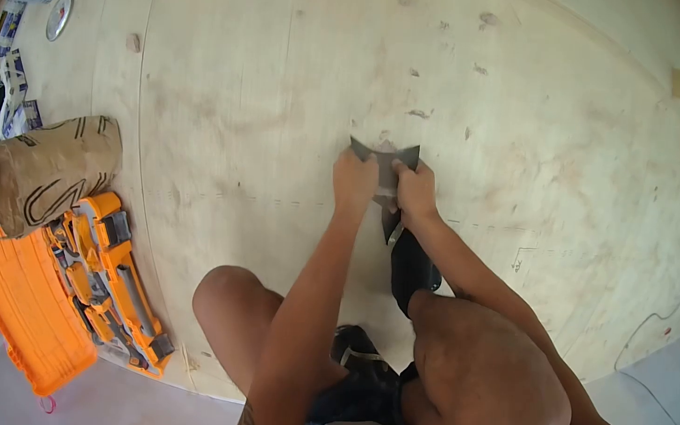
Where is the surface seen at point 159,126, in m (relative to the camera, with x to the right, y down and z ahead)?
(-0.370, -0.180, 0.487)

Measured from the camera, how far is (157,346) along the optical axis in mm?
607

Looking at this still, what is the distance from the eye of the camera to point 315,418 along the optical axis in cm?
35.7

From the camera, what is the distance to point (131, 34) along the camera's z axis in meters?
0.41

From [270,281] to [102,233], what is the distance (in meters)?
0.41

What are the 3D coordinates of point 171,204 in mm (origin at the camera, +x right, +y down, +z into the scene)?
(-365, -20, 544)

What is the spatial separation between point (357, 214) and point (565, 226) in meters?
0.54

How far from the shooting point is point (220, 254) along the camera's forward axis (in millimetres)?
582

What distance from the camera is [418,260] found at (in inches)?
21.44

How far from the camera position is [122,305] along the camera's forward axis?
1.708ft

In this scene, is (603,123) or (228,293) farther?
(603,123)

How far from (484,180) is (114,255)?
2.673ft

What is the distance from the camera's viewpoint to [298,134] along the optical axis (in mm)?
498

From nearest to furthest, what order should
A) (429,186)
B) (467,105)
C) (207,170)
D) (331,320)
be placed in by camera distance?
1. (331,320)
2. (429,186)
3. (467,105)
4. (207,170)

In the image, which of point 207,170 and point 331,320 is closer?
point 331,320

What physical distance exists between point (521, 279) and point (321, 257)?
0.54m

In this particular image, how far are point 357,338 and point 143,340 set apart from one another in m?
0.56

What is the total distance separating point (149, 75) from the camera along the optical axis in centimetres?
44.6

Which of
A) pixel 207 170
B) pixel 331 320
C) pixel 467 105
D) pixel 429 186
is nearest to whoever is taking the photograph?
pixel 331 320

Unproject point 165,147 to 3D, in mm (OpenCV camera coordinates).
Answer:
(-360, -136, 503)

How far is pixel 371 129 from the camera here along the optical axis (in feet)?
1.61

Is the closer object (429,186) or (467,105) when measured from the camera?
(429,186)

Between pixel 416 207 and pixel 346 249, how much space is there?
12.8cm
